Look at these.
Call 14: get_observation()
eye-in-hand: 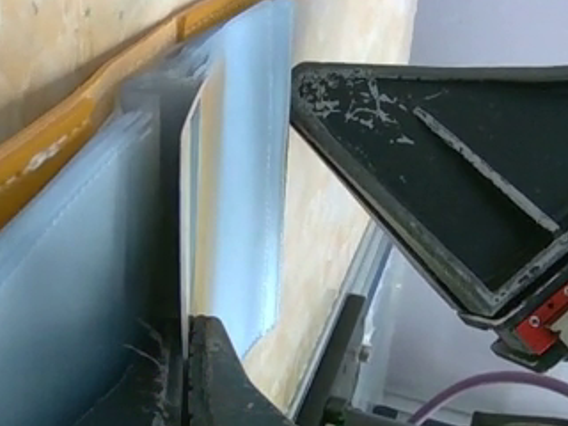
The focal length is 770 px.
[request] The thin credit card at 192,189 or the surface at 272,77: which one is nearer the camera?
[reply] the thin credit card at 192,189
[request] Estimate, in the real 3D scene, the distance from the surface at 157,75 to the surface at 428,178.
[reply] 91 mm
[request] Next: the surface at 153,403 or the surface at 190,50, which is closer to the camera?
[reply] the surface at 153,403
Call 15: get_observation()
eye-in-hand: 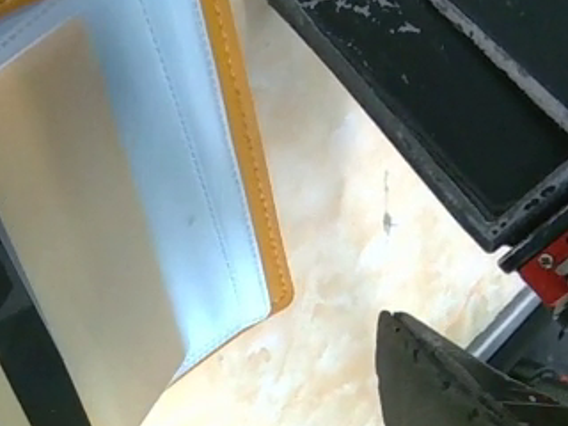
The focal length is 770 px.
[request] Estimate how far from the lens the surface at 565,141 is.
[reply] 142 mm
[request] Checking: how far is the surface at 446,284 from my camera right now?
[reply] 292 mm
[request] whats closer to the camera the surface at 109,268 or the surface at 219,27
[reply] the surface at 109,268
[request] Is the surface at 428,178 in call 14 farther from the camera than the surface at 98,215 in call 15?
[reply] yes
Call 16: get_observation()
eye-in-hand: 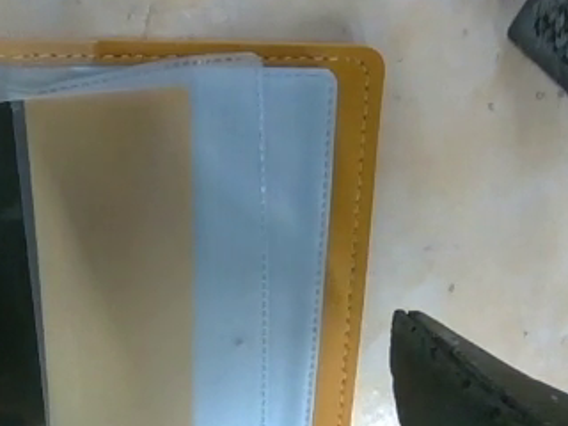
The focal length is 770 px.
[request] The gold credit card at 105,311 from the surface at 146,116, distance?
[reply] 36 mm
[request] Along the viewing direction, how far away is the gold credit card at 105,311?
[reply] 137 mm
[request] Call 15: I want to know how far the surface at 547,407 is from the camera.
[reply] 107 mm
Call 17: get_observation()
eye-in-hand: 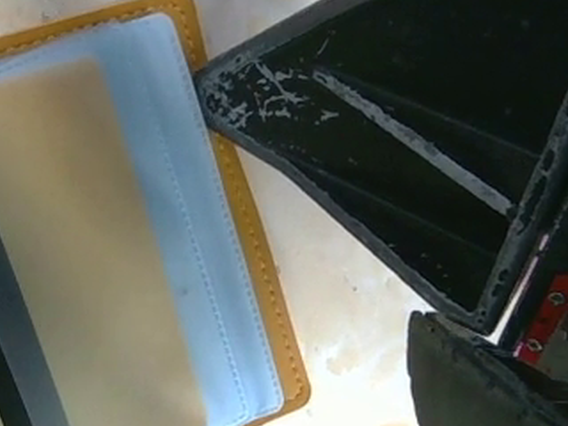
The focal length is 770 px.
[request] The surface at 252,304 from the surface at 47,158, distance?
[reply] 64 mm
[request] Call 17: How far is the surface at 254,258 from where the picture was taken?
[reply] 188 mm
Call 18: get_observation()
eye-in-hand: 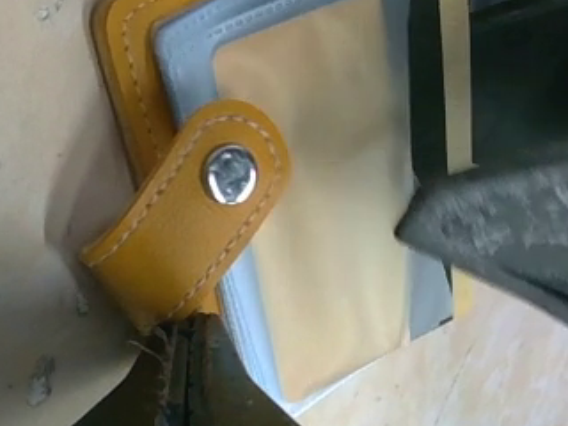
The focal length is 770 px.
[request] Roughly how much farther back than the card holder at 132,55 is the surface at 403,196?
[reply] 54 mm
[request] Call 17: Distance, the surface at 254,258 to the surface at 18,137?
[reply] 70 mm
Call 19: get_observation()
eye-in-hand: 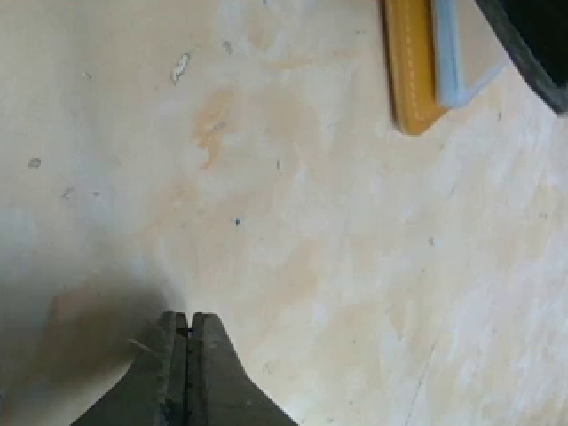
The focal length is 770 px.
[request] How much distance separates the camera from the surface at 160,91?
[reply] 138 mm
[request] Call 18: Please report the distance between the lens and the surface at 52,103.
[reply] 117 mm
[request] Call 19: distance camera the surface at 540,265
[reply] 314 mm
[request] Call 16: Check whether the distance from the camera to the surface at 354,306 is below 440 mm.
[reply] yes
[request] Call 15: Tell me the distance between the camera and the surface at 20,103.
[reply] 117 mm
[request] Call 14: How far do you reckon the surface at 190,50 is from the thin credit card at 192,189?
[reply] 25 mm
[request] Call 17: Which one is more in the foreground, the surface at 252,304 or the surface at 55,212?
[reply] the surface at 55,212
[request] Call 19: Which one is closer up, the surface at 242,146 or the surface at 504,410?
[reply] the surface at 242,146
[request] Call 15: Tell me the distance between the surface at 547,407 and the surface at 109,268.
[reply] 78 mm
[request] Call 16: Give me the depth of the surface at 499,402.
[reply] 106 mm
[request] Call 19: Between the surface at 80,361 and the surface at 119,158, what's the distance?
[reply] 37 mm
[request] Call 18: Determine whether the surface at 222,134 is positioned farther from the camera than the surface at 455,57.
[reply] no
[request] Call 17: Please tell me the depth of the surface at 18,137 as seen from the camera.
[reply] 137 mm
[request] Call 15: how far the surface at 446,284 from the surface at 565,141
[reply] 155 mm
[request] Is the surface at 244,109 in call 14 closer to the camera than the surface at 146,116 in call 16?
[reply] no
